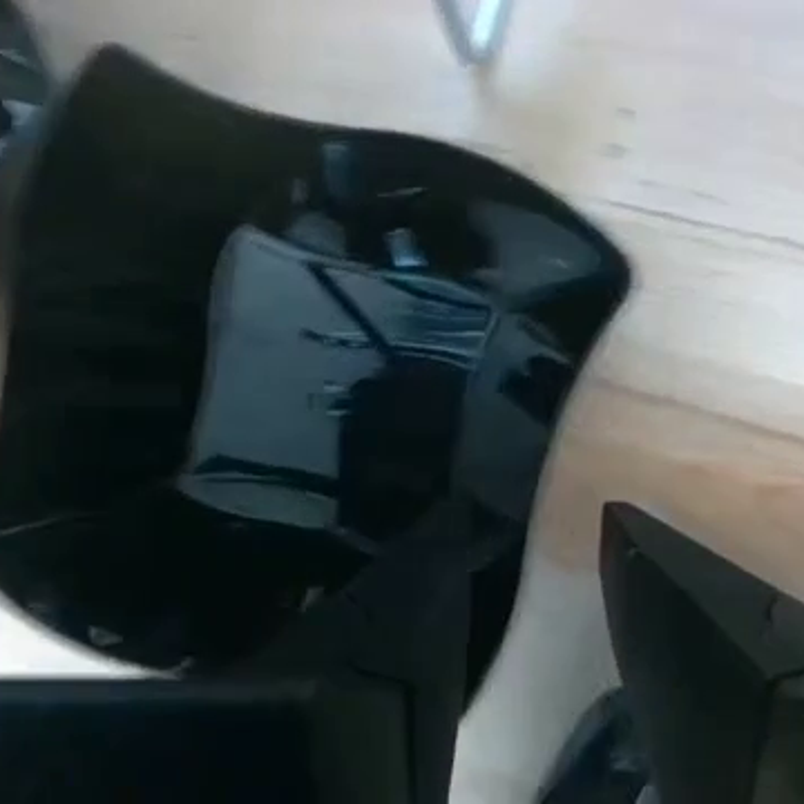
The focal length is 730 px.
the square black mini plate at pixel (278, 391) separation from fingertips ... 0.05 metres.
